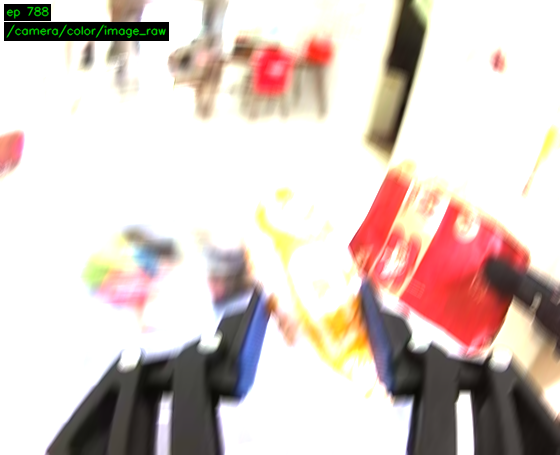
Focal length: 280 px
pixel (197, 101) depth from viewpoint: 3.1 m
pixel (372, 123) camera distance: 2.7 m
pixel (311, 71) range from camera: 3.1 m
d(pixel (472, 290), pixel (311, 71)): 3.7 m
